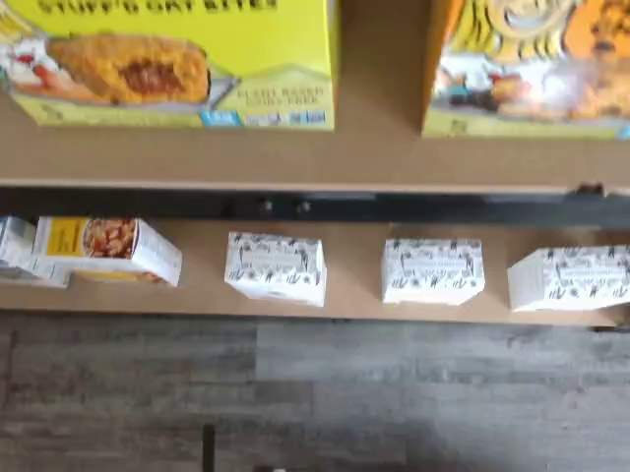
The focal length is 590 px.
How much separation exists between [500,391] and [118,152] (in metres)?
0.800

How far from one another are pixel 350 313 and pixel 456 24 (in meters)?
0.740

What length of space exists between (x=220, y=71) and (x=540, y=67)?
12.8 cm

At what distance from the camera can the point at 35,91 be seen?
27.5cm

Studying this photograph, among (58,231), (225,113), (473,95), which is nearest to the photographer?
(473,95)

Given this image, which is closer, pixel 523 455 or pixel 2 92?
pixel 2 92

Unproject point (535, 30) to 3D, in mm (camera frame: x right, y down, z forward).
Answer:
(73, -74, 205)

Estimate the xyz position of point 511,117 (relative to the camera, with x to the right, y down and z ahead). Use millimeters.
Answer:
(84, -58, 268)

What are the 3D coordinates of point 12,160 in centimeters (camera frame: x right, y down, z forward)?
(-16.0, -4.4, 30.7)

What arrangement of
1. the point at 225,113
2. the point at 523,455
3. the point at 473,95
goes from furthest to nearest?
the point at 523,455 > the point at 225,113 > the point at 473,95

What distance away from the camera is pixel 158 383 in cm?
98.5

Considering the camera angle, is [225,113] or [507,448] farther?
[507,448]

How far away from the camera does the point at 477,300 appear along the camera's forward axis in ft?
3.006

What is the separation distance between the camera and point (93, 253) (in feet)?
2.478

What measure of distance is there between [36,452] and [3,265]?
1.181ft

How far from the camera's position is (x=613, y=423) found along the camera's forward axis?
0.927 metres

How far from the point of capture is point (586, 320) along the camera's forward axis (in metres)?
0.897

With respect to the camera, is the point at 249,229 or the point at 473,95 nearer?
the point at 473,95

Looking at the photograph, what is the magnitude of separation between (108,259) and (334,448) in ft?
1.515

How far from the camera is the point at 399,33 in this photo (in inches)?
12.19

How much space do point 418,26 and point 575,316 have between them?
0.705 m

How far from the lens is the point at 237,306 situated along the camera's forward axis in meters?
0.936

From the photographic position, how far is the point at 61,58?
24.6cm
